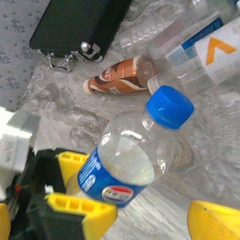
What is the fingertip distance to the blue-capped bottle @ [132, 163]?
It measures 7.7 centimeters.
